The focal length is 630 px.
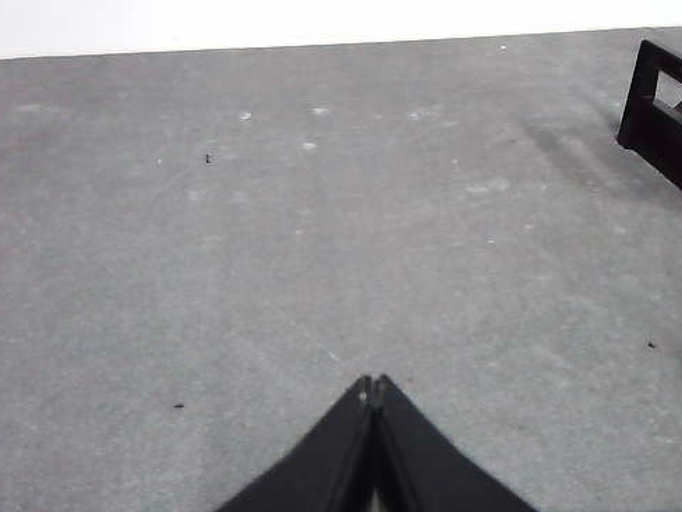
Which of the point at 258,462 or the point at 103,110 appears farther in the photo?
the point at 103,110

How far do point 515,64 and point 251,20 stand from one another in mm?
290

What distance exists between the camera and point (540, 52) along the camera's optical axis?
0.689 meters

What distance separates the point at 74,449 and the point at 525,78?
1.724 ft

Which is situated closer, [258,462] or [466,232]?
[258,462]

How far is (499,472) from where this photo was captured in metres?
0.244

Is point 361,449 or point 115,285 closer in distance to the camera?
point 361,449

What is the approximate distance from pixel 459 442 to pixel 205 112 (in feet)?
1.311

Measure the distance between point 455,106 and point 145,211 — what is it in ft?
0.951

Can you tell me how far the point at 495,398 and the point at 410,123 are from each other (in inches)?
12.22

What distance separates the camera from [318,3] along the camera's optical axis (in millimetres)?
709

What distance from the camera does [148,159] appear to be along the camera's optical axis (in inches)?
18.97

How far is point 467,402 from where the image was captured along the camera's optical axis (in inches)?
10.76

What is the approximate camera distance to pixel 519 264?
359mm

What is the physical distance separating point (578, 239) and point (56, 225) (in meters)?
0.320

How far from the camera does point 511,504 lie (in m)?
0.079

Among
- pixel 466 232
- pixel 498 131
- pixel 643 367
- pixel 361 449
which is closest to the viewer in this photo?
pixel 361 449

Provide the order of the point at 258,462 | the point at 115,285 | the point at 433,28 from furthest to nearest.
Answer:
the point at 433,28, the point at 115,285, the point at 258,462

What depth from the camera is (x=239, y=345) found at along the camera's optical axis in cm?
30.9

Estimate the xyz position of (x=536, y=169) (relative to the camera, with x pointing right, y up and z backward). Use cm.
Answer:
(14.2, 6.3, -45.7)

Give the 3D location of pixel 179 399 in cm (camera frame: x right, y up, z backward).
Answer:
(-7.1, -6.3, -28.0)

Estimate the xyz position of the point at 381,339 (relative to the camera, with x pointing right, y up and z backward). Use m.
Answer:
(0.020, -0.041, -0.309)

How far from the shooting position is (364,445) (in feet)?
0.337
